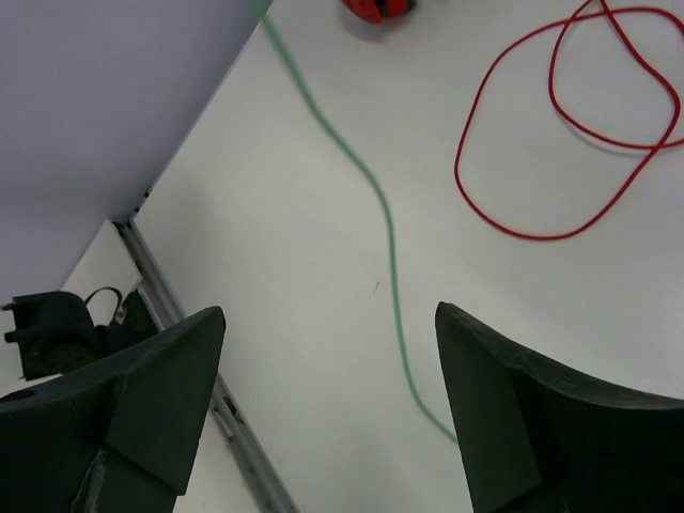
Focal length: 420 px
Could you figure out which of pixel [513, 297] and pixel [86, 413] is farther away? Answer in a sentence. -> That would be pixel [513, 297].
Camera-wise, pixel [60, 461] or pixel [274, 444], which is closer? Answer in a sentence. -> Pixel [60, 461] is closer.
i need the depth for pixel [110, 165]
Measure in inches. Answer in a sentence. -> That's 25.6 inches.
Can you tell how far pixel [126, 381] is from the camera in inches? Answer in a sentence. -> It's 3.3 inches away.
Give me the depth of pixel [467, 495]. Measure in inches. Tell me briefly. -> 11.1 inches.
